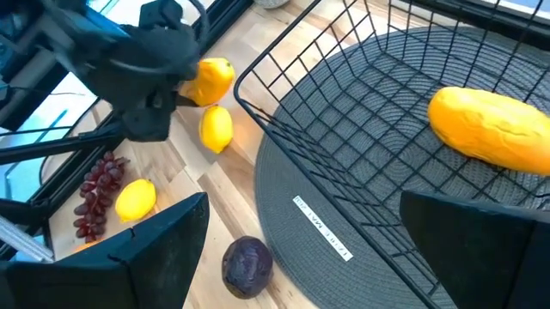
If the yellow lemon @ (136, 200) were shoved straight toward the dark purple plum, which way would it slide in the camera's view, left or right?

right

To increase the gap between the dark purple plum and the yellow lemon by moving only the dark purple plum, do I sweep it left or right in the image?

right

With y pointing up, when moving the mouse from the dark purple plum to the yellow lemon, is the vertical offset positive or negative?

positive

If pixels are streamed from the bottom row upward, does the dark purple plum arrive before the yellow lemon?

yes

